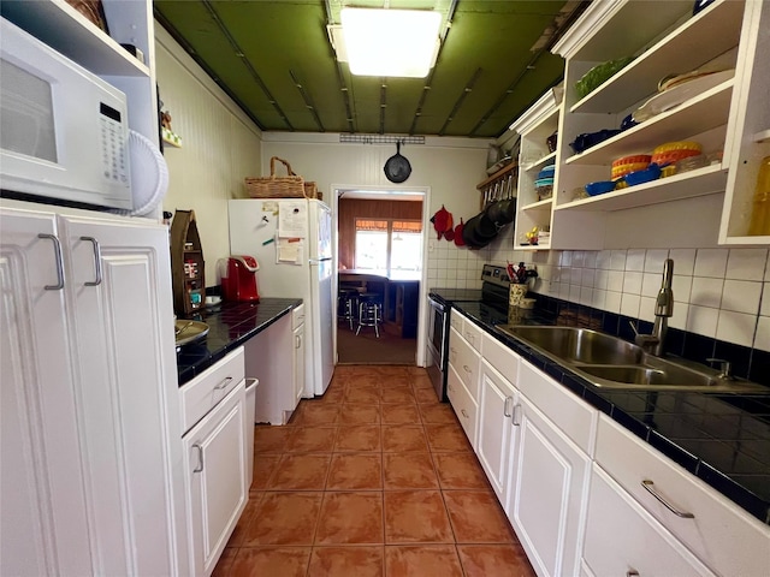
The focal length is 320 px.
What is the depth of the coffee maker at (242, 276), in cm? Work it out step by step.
Endpoints: (239, 255), (239, 302)
Actual span ≈ 34.3 cm
Span in the image = 302 - 255 = 47 px
Depth = focal length · actual span / span in the image = 320 · 34.3 / 47 = 233.5 cm
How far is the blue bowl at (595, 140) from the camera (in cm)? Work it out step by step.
Endpoints: (573, 152), (619, 129)
Actual span ≈ 23.6 cm
Span in the image = √((619 - 573)² + (152 - 129)²) = 51 px
Depth = focal length · actual span / span in the image = 320 · 23.6 / 51 = 148.1 cm
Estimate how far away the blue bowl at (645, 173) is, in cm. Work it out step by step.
Endpoints: (625, 182), (661, 169)
Actual span ≈ 13.6 cm
Span in the image = √((661 - 625)² + (182 - 169)²) = 38 px
Depth = focal length · actual span / span in the image = 320 · 13.6 / 38 = 114.5 cm
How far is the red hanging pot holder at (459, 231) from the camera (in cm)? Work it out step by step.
Endpoints: (461, 218), (462, 247)
Actual span ≈ 31.0 cm
Span in the image = √((462 - 461)² + (247 - 218)²) = 29 px
Depth = focal length · actual span / span in the image = 320 · 31.0 / 29 = 342.1 cm
